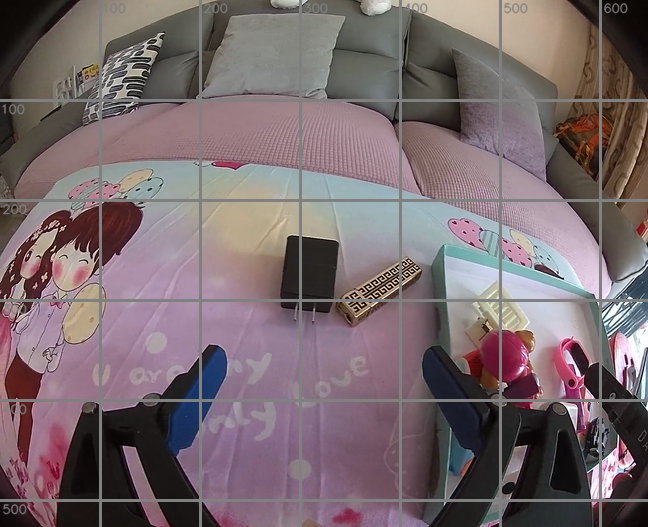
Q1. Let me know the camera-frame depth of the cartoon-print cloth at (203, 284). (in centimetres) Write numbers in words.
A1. nineteen centimetres

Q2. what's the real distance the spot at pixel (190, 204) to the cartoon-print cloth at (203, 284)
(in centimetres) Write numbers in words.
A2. eleven centimetres

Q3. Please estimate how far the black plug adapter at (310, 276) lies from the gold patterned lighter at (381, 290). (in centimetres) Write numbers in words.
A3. six centimetres

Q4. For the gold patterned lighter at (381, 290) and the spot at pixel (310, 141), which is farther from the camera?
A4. the spot at pixel (310, 141)

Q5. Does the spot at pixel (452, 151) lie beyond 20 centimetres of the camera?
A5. yes

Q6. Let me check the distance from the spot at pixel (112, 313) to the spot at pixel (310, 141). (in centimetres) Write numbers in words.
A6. thirty-nine centimetres

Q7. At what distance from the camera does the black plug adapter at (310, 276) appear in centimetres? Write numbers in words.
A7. eighteen centimetres

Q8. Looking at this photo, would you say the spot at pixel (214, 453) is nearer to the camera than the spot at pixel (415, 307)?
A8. yes

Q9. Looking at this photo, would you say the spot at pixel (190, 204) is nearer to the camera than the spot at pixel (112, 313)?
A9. no

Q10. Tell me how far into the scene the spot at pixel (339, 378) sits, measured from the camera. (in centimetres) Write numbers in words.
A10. sixteen centimetres

